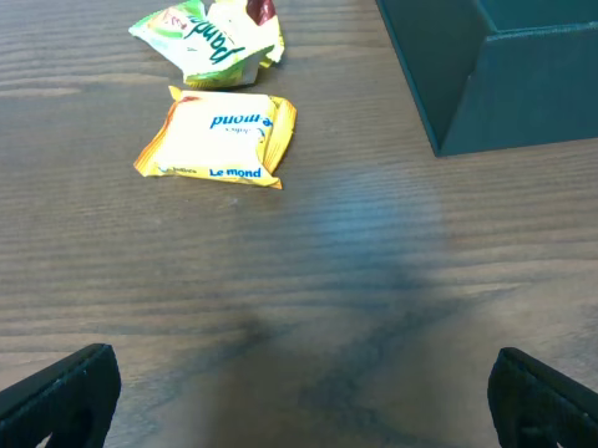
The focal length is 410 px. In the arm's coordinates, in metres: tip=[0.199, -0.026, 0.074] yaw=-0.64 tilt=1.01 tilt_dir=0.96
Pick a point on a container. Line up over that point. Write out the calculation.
Container: pixel (547, 75)
Spot straight below the gripper: (304, 412)
Gap right in the image ~ 0.111 m
Gap up in the image ~ 0.132 m
Image right, in the arm's axes = (cos(yaw), sin(yaw)) = (cos(-0.64), sin(-0.64)) = (0.802, -0.597)
Image up, in the arm's axes = (-sin(yaw), cos(yaw)) = (0.597, 0.802)
Move = gap right * image right + gap up * image up = 0.111 * (0.802, -0.597) + 0.132 * (0.597, 0.802) = (0.168, 0.040) m
New position = tip + move = (0.199, -0.026) + (0.168, 0.040) = (0.367, 0.014) m
Length of the move = sqrt(0.168**2 + 0.040**2) = 0.173 m
Already lined up (within 0.02 m)? 0.173 >= 0.02, so no
